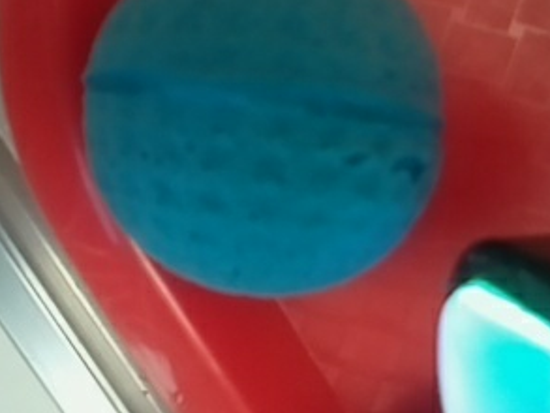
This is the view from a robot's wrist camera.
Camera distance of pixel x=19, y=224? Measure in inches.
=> About 3.7 inches.
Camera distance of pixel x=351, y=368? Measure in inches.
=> About 4.2 inches.
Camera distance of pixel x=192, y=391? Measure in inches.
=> About 3.6 inches.
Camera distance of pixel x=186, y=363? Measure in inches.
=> About 3.6 inches.
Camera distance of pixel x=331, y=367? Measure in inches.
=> About 4.2 inches.
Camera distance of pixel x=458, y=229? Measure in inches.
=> About 3.8 inches.
